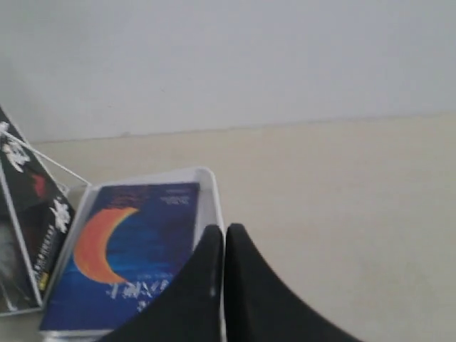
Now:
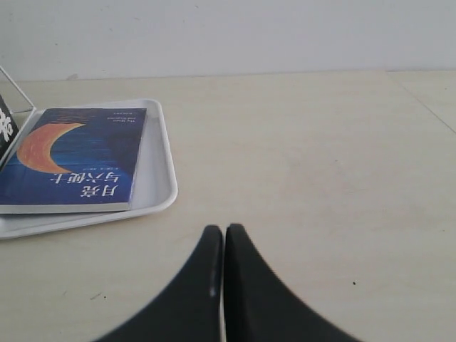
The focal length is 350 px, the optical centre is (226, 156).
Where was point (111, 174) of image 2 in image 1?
[165, 283]
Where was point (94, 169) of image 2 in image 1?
[149, 276]
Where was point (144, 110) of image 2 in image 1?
[197, 184]
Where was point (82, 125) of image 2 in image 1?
[135, 210]
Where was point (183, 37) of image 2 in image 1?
[234, 91]
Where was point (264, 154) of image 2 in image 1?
[331, 248]
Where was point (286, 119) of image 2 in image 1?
[354, 192]
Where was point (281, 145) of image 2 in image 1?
[350, 235]
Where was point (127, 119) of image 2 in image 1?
[179, 199]
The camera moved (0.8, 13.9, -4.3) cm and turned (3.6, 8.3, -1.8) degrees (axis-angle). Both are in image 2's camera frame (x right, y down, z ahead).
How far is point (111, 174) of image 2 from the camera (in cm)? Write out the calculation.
Match in image 1: (165, 283)
Lens distortion: small
Corrected for the turn = (165, 283) rotated by (-3.6, -8.3, 1.8) degrees = (104, 311)
Disparity in y = 311 - 174 = 137 px
Pixels from centre = 311 - 156 = 155 px
Depth = (focal length × move down - pixels from centre × move ahead) / disparity = (350 × 13.9 - 155 × (-4.3)) / 137 = (4865 - (-666.5)) / 137 = 5531.5 / 137 = 40.4 cm
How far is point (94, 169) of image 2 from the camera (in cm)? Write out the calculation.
Match in image 1: (149, 276)
Lens distortion: small
Corrected for the turn = (149, 276) rotated by (-3.6, -8.3, 1.8) degrees = (87, 304)
Disparity in y = 304 - 169 = 135 px
Pixels from centre = 304 - 156 = 148 px
Depth = (focal length × move down - pixels from centre × move ahead) / disparity = (350 × 13.9 - 148 × (-4.3)) / 135 = (4865 - (-636.4)) / 135 = 5501.4 / 135 = 40.8 cm
